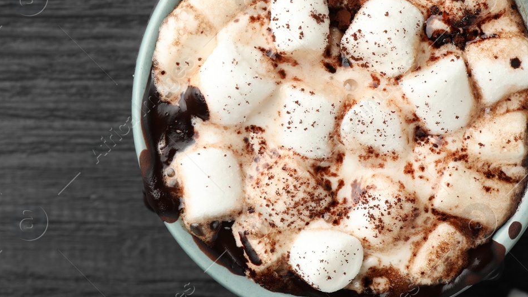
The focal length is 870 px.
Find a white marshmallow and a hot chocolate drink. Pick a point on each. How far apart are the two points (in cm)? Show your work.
White marshmallow: at (234, 82), depth ≈ 18.1 cm
Hot chocolate drink: at (343, 110), depth ≈ 18.8 cm
Gap across the image ≈ 2.3 cm
Depth gap = 18.8 − 18.1 = 0.7 cm
Distance = √(gap across the image² + depth gap²) = √(2.3² + 0.7²) = 2.4 cm
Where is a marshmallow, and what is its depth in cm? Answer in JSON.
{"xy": [384, 36], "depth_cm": 18.1}
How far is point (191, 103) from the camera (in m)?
0.188
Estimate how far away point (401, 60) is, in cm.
18.5
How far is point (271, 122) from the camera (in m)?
0.190
